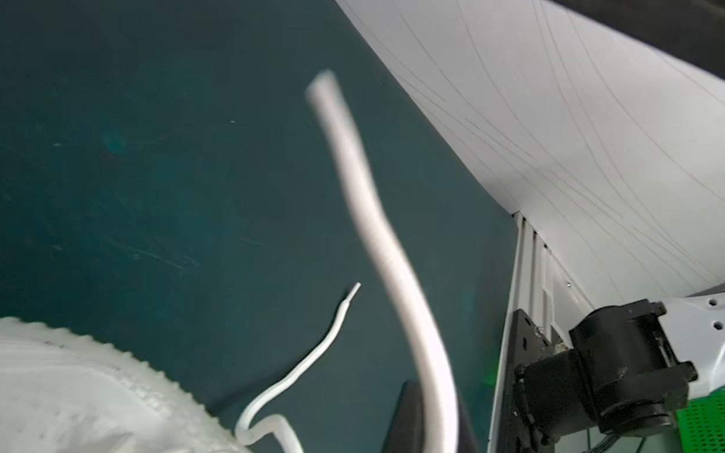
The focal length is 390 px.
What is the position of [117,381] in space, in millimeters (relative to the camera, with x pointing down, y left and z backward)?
(51, 86, -167)

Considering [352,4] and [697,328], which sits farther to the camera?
[352,4]

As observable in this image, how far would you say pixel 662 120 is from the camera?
0.477m

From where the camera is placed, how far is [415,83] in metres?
0.594

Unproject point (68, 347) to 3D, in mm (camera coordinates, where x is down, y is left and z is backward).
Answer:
(40, 104, -169)

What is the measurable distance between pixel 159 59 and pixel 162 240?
0.429 ft

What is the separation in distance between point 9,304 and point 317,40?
35.2 cm

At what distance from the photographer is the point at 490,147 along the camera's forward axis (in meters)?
0.597

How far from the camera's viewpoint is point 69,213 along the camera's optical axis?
21.9cm

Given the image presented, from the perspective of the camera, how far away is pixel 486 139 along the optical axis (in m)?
0.594

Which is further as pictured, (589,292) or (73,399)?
(589,292)

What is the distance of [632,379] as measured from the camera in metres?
0.288

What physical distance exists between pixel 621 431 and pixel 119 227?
371 millimetres

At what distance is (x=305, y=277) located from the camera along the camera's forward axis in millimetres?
291

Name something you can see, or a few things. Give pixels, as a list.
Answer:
- lace [391, 268]

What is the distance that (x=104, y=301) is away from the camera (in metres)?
0.212

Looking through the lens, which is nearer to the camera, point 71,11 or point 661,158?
point 71,11

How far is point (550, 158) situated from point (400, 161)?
27.8 cm
